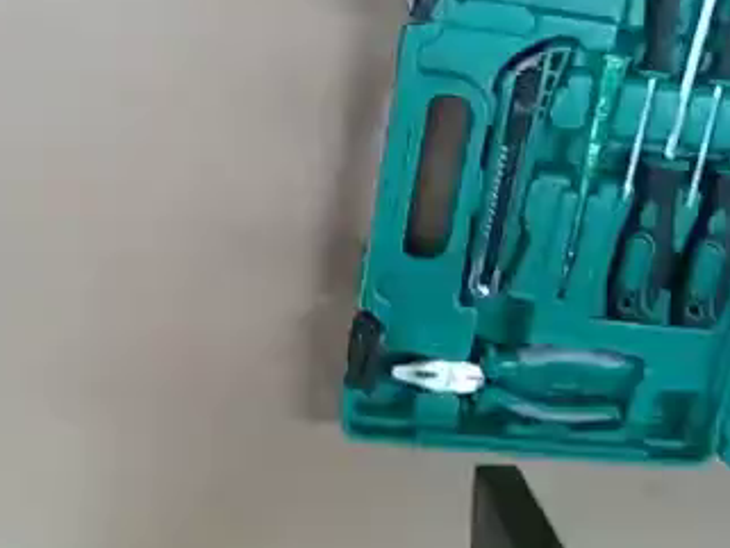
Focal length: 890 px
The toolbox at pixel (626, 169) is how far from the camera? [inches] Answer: Roughly 21.9in
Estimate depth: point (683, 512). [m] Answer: Roughly 0.677m
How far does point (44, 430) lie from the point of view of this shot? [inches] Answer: Roughly 22.6in
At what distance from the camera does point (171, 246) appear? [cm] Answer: Roughly 54.6cm
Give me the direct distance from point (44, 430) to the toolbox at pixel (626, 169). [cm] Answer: Roughly 40.8cm
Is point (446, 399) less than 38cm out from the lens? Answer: Nope
